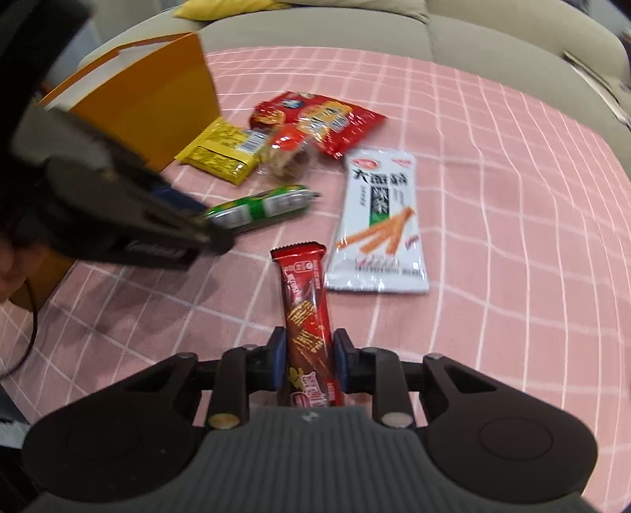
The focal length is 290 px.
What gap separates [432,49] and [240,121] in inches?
18.24

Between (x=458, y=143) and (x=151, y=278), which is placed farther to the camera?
(x=458, y=143)

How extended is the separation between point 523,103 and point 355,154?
13.20 inches

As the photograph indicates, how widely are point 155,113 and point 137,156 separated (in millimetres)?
97

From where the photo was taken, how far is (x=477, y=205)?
0.211 metres

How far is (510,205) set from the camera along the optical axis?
20.9 centimetres

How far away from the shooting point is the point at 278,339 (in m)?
0.115

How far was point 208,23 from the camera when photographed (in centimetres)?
71.0

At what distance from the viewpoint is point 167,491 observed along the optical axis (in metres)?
0.034

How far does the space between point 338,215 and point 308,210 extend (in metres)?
0.023

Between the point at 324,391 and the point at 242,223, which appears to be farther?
the point at 242,223

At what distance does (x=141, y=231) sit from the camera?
9.9cm

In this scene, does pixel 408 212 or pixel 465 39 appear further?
pixel 465 39

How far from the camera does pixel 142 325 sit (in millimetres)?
179

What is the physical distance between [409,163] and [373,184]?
4.4cm

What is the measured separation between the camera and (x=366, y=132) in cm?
24.6

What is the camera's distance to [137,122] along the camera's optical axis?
0.207 meters

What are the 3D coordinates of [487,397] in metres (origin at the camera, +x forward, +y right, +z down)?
(0.059, 0.044, 0.033)

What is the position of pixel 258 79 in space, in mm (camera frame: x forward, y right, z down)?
(350, -75, -262)

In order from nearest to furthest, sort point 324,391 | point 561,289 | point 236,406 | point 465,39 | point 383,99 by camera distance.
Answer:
1. point 236,406
2. point 324,391
3. point 561,289
4. point 383,99
5. point 465,39

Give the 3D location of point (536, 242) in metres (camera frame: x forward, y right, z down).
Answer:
(0.191, 0.184, -0.020)

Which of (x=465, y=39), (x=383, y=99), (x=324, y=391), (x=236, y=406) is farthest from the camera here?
(x=465, y=39)

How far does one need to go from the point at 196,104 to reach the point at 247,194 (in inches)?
4.95
